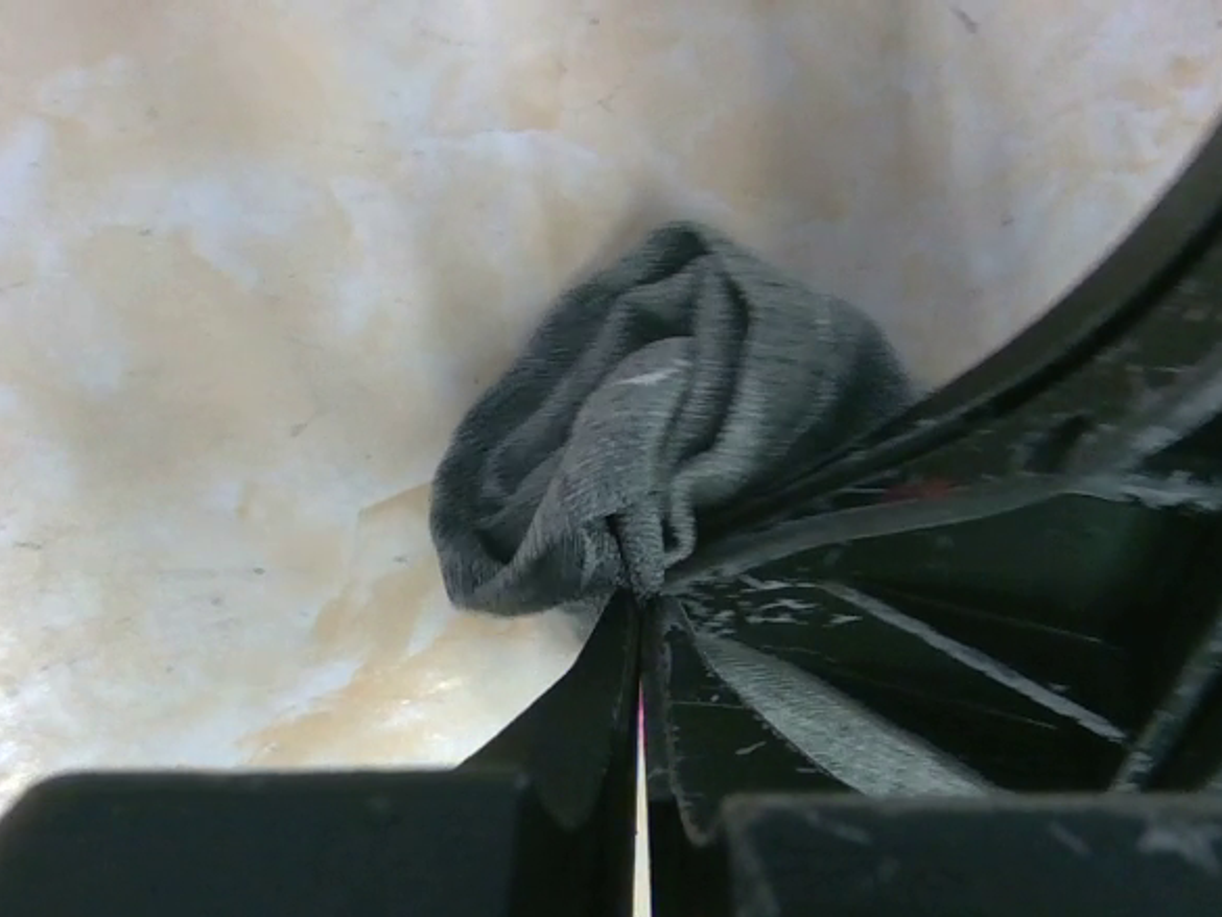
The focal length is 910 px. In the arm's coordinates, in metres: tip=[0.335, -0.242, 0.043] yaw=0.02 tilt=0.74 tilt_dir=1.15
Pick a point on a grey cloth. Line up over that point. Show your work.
Grey cloth: pixel (694, 377)
Spot straight below the gripper: (596, 575)
Error right in the picture ~ 0.006 m
Error up in the picture ~ 0.040 m
Picture right, in the arm's axes = (cos(yaw), sin(yaw)) = (cos(0.02), sin(0.02)) = (1.000, 0.020)
Picture up, in the arm's axes = (-sin(yaw), cos(yaw)) = (-0.020, 1.000)
Move = error right * picture right + error up * picture up = 0.006 * (1.000, 0.020) + 0.040 * (-0.020, 1.000) = (0.005, 0.040) m
Target = tip + move = (0.335, -0.242) + (0.005, 0.040) = (0.340, -0.202) m
Length of the move = sqrt(0.005**2 + 0.040**2) = 0.040 m
Lined up already (within 0.02 m)? 0.040 >= 0.02, so no
